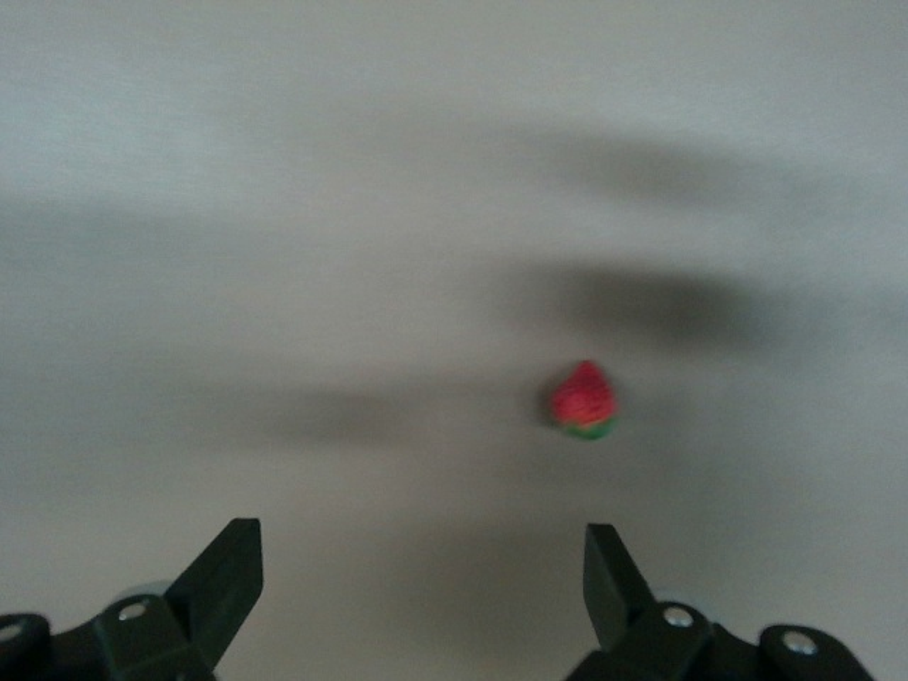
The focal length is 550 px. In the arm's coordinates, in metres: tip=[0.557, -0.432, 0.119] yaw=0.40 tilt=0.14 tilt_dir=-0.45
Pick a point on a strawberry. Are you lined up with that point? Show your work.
Strawberry: pixel (585, 407)
Where the gripper would land: (416, 423)
Gap right in the image ≈ 0.083 m
Gap up in the image ≈ 0.009 m
Image right, in the arm's axes = (cos(yaw), sin(yaw)) = (cos(0.40), sin(0.40)) = (0.921, 0.389)
Image up, in the arm's axes = (-sin(yaw), cos(yaw)) = (-0.389, 0.921)
Move = gap right × image right + gap up × image up = 0.083 × (0.921, 0.389) + 0.009 × (-0.389, 0.921) = (0.073, 0.041) m
New position = tip + move = (0.557, -0.432) + (0.073, 0.041) = (0.630, -0.391) m
Distance to move = √(0.073² + 0.041²) = 0.084 m
Lined up (within 0.02 m)? 0.084 ≥ 0.02, so no
